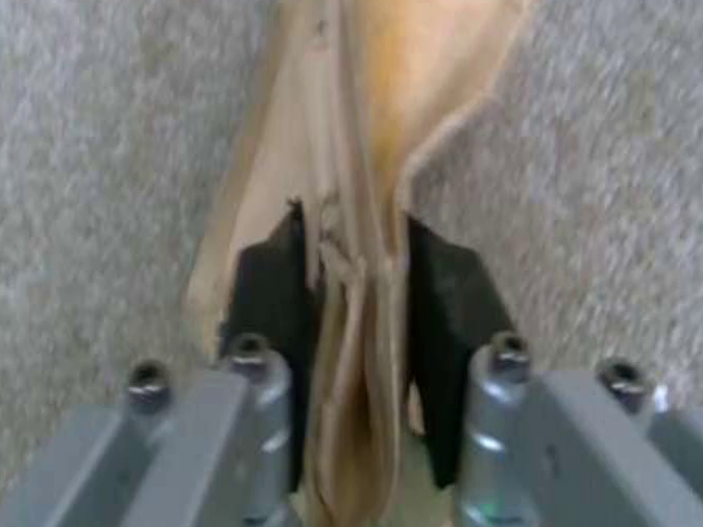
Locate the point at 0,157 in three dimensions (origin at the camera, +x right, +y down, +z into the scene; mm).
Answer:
(-104, -24, 141)

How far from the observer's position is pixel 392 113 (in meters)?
0.132

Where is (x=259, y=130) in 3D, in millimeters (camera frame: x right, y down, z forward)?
(-26, -29, 144)

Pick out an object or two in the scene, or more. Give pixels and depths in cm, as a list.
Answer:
- crumpled tan paper (389, 79): 13.3 cm

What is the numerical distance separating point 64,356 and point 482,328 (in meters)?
0.111

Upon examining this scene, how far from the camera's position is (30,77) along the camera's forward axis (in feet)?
0.479

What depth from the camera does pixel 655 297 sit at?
15.5 centimetres

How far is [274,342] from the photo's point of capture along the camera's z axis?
0.089m

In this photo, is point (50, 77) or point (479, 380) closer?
point (479, 380)

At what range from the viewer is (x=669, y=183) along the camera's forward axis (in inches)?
6.35

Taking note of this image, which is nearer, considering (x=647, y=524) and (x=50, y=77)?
(x=647, y=524)

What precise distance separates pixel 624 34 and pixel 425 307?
11.4 centimetres

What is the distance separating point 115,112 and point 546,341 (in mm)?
136

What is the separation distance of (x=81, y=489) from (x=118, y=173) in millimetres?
97

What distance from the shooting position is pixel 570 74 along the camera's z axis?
165mm

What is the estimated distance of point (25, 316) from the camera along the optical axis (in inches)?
5.30

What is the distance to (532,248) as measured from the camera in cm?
15.4

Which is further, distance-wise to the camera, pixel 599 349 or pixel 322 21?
pixel 599 349
